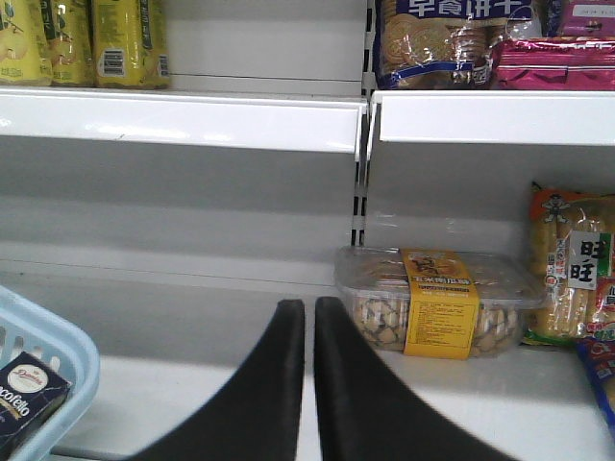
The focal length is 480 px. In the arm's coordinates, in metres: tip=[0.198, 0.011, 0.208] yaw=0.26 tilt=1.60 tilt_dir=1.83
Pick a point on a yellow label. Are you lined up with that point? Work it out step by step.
Yellow label: at (445, 302)
Spot straight below the gripper: (306, 334)
Error right in the image ≈ 0.160 m
Error up in the image ≈ 0.358 m
Image right, in the arm's axes = (cos(yaw), sin(yaw)) = (cos(0.26), sin(0.26)) = (0.966, 0.257)
Image up, in the arm's axes = (-sin(yaw), cos(yaw)) = (-0.257, 0.966)
Move = error right × image right + error up × image up = 0.160 × (0.966, 0.257) + 0.358 × (-0.257, 0.966) = (0.063, 0.387) m
Target = tip + move = (0.198, 0.011) + (0.063, 0.387) = (0.261, 0.398) m
Length of the move = √(0.063² + 0.387²) = 0.392 m
Lined up (within 0.02 m)? 0.392 ≥ 0.02, so no
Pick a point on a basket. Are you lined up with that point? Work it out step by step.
Basket: at (31, 328)
Spot straight below the gripper: (306, 334)
Error right in the image ≈ -0.201 m
Error up in the image ≈ 0.212 m
Image right, in the arm's axes = (cos(yaw), sin(yaw)) = (cos(0.26), sin(0.26)) = (0.966, 0.257)
Image up, in the arm's axes = (-sin(yaw), cos(yaw)) = (-0.257, 0.966)
Move = error right × image right + error up × image up = -0.201 × (0.966, 0.257) + 0.212 × (-0.257, 0.966) = (-0.249, 0.153) m
Target = tip + move = (0.198, 0.011) + (-0.249, 0.153) = (-0.051, 0.164) m
Length of the move = √((-0.249)² + 0.153²) = 0.292 m
Lined up (within 0.02 m)? 0.292 ≥ 0.02, so no
